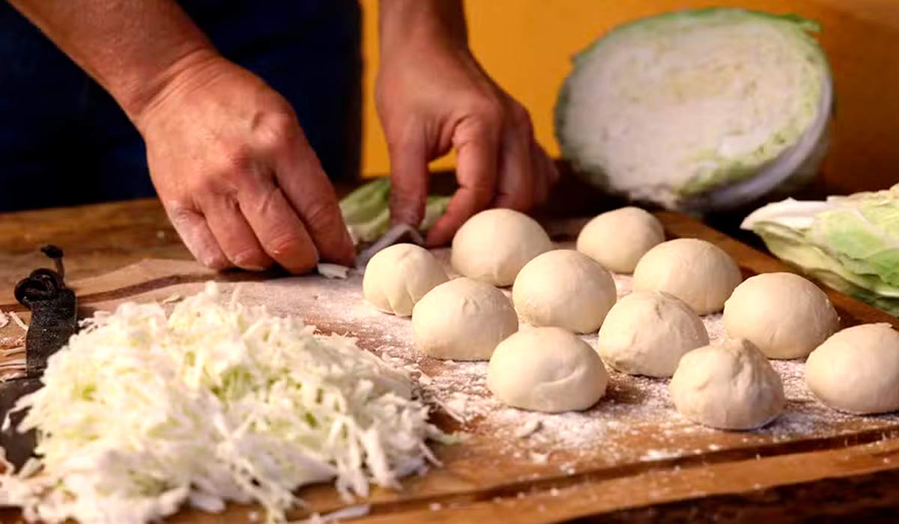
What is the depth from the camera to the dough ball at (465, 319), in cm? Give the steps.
Opposite edges: (411, 322), (518, 322)
Real span across the line of sight ≈ 5.5 cm
Span in the image = 518 - 411 = 107 px
Focal length ≈ 1960 px
Distance = focal length × real span / span in the image = 1960 × 5.5 / 107 = 100.7 cm
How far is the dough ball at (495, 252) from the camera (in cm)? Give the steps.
Opposite edges: (451, 247), (553, 247)
Real span across the line of sight ≈ 5.9 cm
Span in the image = 553 - 451 = 102 px
Distance = focal length × real span / span in the image = 1960 × 5.9 / 102 = 113.4 cm
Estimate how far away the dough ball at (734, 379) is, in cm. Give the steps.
Opposite edges: (668, 386), (783, 386)
Real span across the line of sight ≈ 5.4 cm
Span in the image = 783 - 668 = 115 px
Distance = focal length × real span / span in the image = 1960 × 5.4 / 115 = 92.0 cm
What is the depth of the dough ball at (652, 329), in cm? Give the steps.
Opposite edges: (598, 334), (708, 334)
Real span across the line of sight ≈ 5.5 cm
Span in the image = 708 - 598 = 110 px
Distance = focal length × real span / span in the image = 1960 × 5.5 / 110 = 98.0 cm
